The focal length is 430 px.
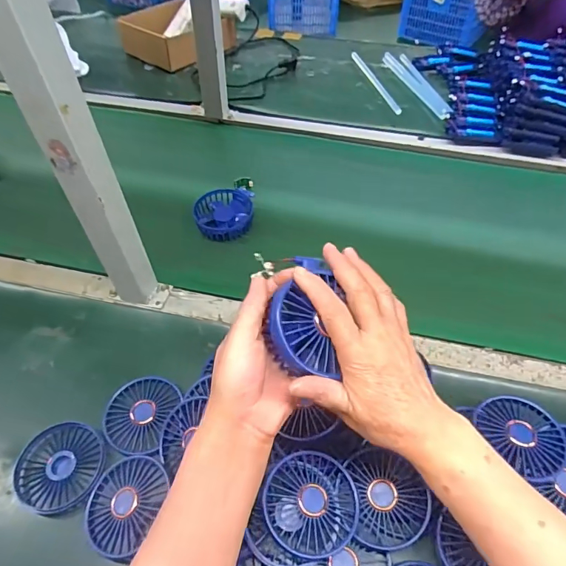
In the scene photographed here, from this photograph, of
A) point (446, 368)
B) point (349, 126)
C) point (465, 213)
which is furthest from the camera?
point (349, 126)

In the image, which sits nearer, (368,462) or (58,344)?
(368,462)

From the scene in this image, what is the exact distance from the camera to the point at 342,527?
0.389 meters

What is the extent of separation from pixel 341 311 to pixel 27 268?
0.478 meters

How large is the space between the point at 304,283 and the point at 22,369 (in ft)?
1.246

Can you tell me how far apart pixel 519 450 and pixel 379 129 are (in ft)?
1.967

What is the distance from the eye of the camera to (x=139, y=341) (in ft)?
1.759

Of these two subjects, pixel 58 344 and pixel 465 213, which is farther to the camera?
pixel 465 213

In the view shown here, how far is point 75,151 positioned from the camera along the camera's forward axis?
0.386 meters

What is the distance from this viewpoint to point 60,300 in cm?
56.4

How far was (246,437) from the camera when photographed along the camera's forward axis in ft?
1.027

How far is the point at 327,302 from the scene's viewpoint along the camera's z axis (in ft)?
1.076

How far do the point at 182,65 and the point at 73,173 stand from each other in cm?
64.9

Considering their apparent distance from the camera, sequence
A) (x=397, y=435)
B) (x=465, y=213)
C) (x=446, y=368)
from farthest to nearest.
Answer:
1. (x=465, y=213)
2. (x=446, y=368)
3. (x=397, y=435)

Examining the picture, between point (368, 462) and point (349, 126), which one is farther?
point (349, 126)

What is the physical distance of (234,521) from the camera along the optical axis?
12.47 inches

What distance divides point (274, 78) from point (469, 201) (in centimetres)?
47.8

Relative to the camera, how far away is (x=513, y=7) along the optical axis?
95.5 cm

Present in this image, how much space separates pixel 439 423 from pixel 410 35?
262.1 cm

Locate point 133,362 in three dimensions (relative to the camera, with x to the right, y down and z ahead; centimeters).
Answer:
(-18.3, 9.8, 52.9)

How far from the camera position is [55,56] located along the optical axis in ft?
1.116

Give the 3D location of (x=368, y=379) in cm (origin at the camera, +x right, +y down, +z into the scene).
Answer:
(6.3, 7.1, 31.7)

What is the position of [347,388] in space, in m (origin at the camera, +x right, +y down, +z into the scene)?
(0.048, 0.078, 0.322)
